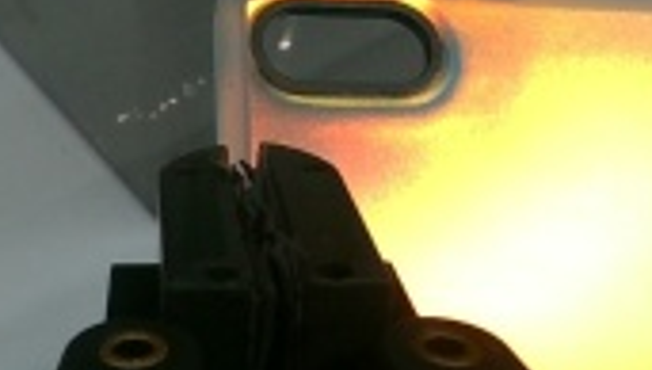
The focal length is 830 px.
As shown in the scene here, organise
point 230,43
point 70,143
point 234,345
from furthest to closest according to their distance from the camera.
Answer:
point 70,143, point 230,43, point 234,345

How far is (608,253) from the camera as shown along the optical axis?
108 millimetres

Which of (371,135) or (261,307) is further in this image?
(371,135)

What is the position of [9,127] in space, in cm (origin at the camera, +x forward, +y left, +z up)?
(27.9, 11.2, 2.1)

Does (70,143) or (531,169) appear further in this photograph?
(70,143)

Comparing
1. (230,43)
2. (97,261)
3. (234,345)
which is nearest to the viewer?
(234,345)

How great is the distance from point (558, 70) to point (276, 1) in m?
0.038

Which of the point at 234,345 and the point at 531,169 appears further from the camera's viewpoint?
the point at 531,169

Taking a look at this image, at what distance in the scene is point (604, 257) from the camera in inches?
4.25

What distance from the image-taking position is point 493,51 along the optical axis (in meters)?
0.114

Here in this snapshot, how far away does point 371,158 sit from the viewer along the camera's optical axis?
106mm

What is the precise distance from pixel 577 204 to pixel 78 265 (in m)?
0.174

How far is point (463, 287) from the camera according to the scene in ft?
0.344

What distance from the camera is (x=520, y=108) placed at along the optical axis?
112mm

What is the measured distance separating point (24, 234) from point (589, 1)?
0.188 meters

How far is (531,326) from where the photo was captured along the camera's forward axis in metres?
0.105

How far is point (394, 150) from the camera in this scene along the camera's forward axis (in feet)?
0.351

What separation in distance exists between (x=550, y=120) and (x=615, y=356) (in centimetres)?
3.0

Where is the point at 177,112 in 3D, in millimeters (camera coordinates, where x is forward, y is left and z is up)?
(220, 40, 20)

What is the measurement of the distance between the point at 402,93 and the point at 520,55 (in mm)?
17

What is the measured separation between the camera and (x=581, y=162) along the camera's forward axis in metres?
0.111

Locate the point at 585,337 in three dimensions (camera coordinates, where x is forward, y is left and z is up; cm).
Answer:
(10.6, -3.0, -1.8)

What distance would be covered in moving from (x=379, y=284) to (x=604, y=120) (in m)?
0.052
